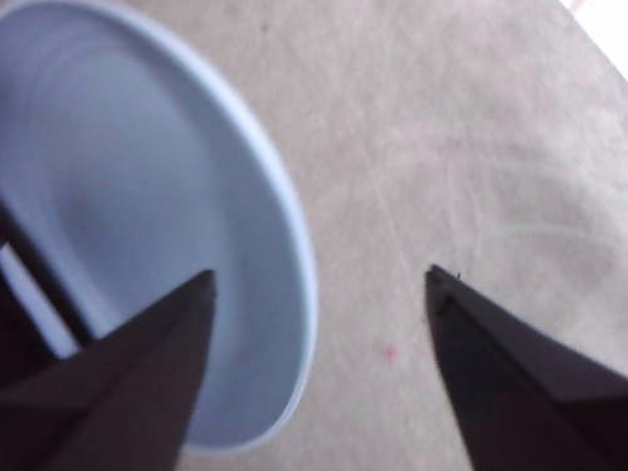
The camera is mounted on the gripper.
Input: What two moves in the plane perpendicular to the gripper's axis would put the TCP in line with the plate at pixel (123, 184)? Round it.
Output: left: 3 inches / down: 1 inch
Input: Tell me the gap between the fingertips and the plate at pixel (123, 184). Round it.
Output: 6 inches
